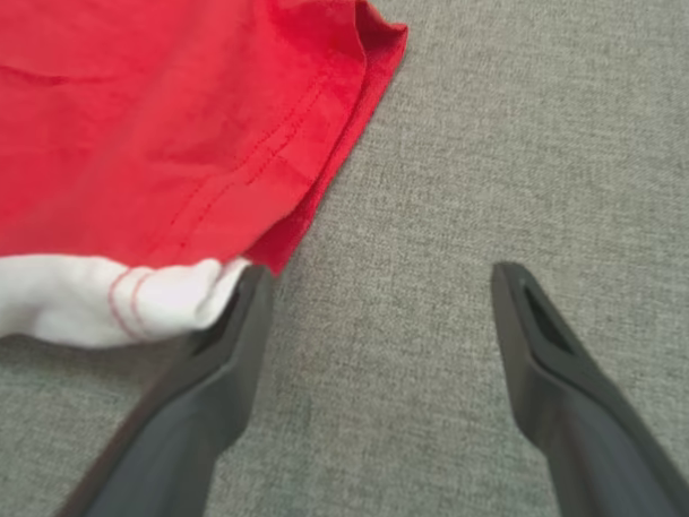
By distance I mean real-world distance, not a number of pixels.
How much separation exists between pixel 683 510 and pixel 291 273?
0.098 meters

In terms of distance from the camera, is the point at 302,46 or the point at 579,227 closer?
the point at 579,227

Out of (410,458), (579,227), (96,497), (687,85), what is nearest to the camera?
(96,497)

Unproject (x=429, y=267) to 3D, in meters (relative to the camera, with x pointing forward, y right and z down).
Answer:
(0.141, 0.022, 0.002)

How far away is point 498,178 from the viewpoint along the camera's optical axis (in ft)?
0.500

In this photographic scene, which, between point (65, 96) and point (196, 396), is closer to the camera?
point (196, 396)

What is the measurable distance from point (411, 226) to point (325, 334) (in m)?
0.036

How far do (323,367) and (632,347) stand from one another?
7.2 centimetres

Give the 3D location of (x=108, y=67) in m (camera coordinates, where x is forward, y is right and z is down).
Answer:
(0.178, -0.075, -0.061)

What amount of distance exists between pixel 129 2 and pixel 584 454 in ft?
0.658

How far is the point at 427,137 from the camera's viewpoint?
16.1 cm

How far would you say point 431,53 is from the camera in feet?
0.587

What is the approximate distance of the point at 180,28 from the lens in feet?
0.594

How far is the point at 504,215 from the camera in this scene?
0.482 feet

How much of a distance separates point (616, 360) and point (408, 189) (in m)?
0.066

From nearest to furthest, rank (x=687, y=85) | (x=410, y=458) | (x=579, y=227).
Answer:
1. (x=410, y=458)
2. (x=579, y=227)
3. (x=687, y=85)

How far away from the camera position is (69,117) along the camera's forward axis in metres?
0.168

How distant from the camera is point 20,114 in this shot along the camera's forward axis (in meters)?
0.171

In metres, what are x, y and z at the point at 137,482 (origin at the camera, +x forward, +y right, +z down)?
(0.065, -0.023, 0.025)

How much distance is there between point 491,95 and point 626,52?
5.0cm

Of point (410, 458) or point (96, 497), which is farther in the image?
point (410, 458)

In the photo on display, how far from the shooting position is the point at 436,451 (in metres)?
0.122

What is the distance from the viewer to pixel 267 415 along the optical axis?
128mm
